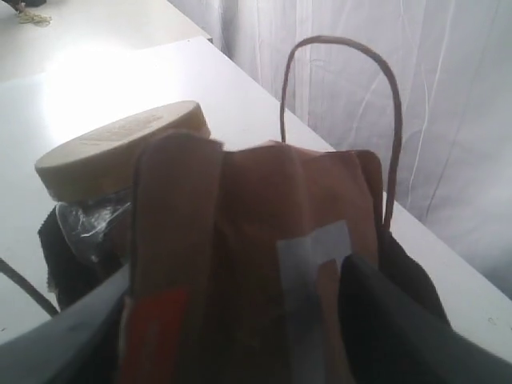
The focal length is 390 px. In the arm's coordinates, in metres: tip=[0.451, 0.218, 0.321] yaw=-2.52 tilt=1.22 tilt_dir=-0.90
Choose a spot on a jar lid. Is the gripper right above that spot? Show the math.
Jar lid: pixel (90, 167)
Where the gripper would land: below the image
Offset right in the image ≈ -0.076 m
Offset up in the image ≈ 0.069 m
Image right, in the arm's axes = (cos(yaw), sin(yaw)) = (cos(-2.52), sin(-2.52)) = (-0.813, -0.582)
Image up, in the arm's axes = (-sin(yaw), cos(yaw)) = (0.582, -0.813)
Move = offset right × image right + offset up × image up = -0.076 × (-0.813, -0.582) + 0.069 × (0.582, -0.813) = (0.102, -0.012) m
Target = tip + move = (0.451, 0.218) + (0.102, -0.012) = (0.553, 0.206) m
Length of the move = √(0.102² + (-0.012)²) = 0.103 m
Lined up (within 0.02 m)? 0.103 ≥ 0.02, so no
